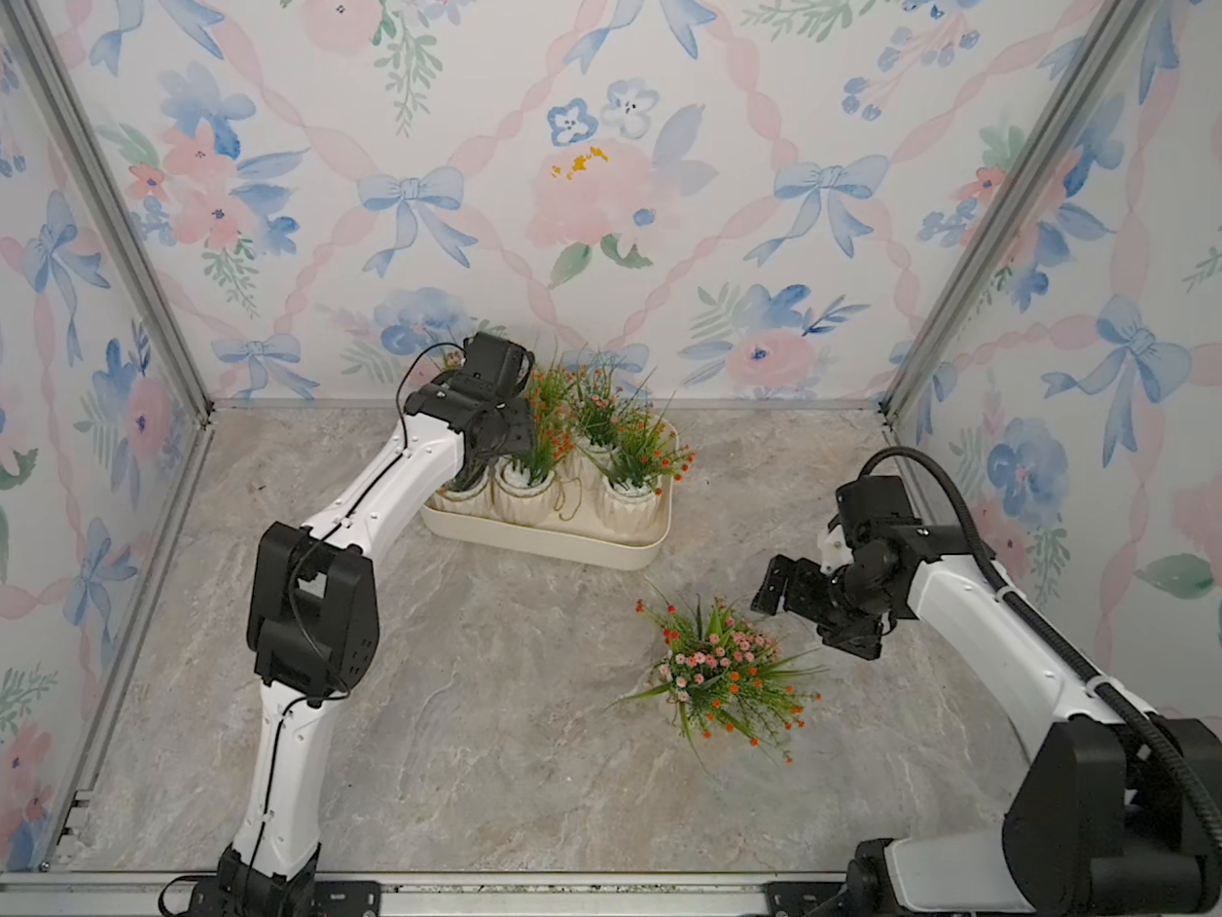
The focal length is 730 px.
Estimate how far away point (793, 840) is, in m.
0.81
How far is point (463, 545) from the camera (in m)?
1.06
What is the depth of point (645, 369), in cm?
122.3
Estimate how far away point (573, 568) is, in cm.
103.4
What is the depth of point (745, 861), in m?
0.80
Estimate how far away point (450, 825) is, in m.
0.82
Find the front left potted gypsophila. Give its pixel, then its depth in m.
(644, 446), 0.983 m
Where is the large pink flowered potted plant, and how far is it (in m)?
(725, 675), 0.763 m
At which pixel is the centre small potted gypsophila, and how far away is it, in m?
(595, 405), 1.036 m
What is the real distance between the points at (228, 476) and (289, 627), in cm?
62.5
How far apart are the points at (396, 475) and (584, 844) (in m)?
0.48
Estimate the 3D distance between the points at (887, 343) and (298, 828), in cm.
111.0
